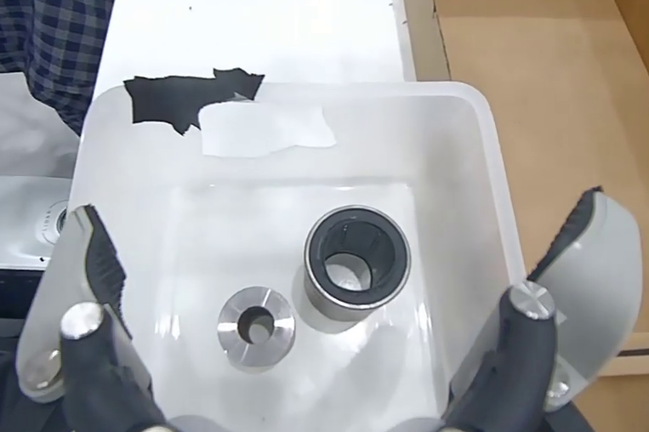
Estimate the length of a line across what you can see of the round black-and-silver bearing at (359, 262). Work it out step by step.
Real size ≈ 5.1 cm
Opposite edges: (306, 266), (410, 260)
Size in the image = √((410 - 306)² + (266 - 260)²) = 104 px
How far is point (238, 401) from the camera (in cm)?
23.5
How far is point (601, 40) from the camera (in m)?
0.35
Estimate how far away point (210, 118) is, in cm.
21.7
